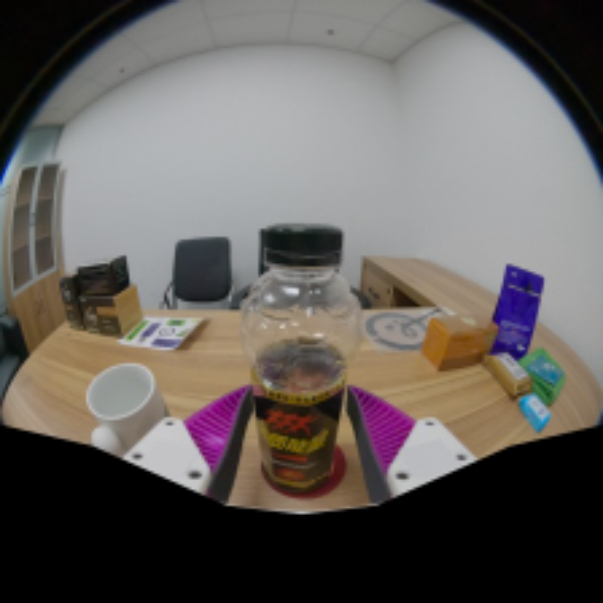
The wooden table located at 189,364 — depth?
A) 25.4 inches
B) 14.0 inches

B

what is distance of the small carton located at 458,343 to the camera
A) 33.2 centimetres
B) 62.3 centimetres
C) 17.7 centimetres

A

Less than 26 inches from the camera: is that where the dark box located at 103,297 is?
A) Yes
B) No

A

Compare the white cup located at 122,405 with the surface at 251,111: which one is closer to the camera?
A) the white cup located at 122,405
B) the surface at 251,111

A

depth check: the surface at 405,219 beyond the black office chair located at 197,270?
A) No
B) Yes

B

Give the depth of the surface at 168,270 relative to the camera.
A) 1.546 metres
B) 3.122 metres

A

